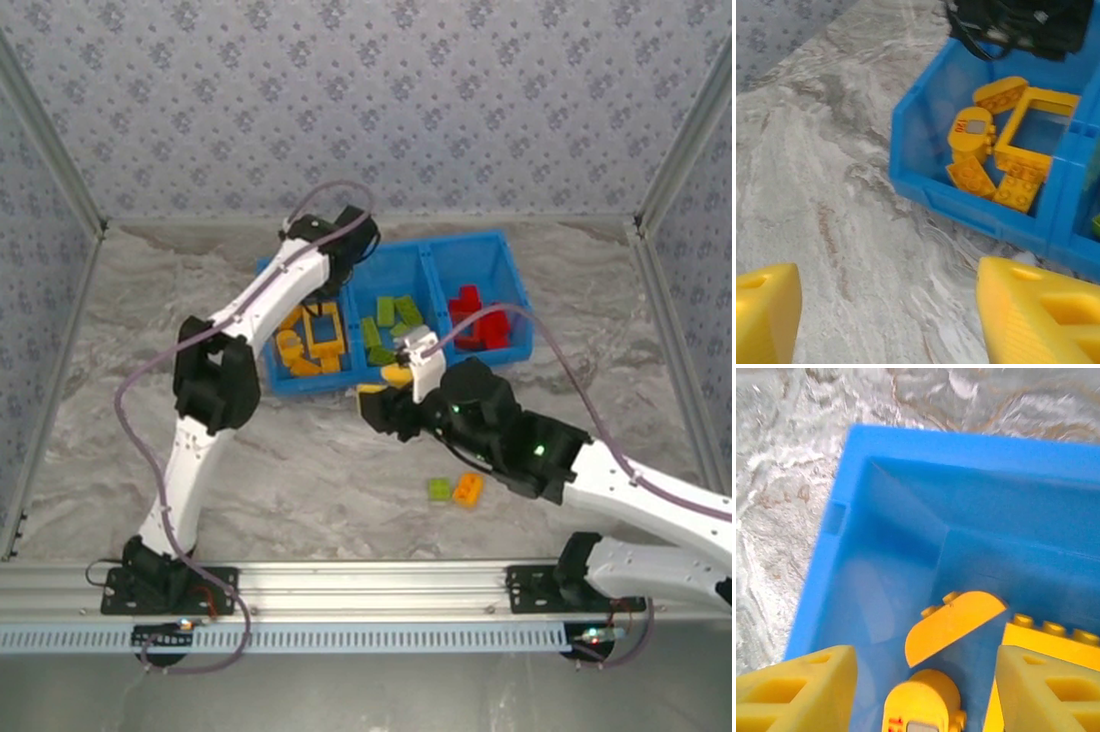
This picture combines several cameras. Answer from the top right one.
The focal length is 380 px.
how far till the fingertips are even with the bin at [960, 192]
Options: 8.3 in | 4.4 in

8.3 in

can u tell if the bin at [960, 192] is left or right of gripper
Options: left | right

right

